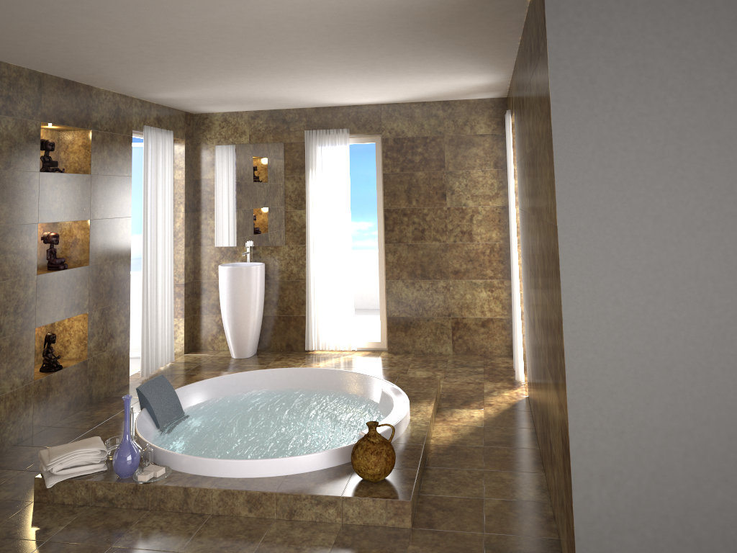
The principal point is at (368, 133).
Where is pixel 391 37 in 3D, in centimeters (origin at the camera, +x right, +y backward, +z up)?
(14, -374, 57)

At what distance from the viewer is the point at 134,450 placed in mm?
3276

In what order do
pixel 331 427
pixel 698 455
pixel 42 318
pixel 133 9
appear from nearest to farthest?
pixel 698 455
pixel 133 9
pixel 331 427
pixel 42 318

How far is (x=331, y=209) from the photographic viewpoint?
21.0ft

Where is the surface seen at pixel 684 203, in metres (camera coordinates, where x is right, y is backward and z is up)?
(1.15, -2.27, -0.26)

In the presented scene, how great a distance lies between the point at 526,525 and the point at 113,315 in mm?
3656

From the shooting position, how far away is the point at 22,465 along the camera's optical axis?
12.3 ft

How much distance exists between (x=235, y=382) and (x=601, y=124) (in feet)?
12.0

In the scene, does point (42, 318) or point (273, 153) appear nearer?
point (42, 318)

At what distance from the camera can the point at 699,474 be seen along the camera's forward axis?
2175mm

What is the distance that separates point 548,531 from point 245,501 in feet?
4.75

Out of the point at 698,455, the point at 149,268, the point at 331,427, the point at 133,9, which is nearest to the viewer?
the point at 698,455

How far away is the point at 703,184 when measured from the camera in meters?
2.26

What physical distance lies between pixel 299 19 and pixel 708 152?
2.02m

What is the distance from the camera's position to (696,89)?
2296 mm

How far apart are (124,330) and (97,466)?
2097 mm

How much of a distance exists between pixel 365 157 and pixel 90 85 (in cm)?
1736

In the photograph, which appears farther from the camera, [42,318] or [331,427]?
[42,318]

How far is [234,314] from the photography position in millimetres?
6050

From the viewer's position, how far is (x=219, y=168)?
21.9 ft

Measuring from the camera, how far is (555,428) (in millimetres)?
2756

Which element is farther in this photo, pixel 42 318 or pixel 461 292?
pixel 461 292

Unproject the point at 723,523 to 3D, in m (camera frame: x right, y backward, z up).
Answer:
(1.23, -2.15, -1.34)
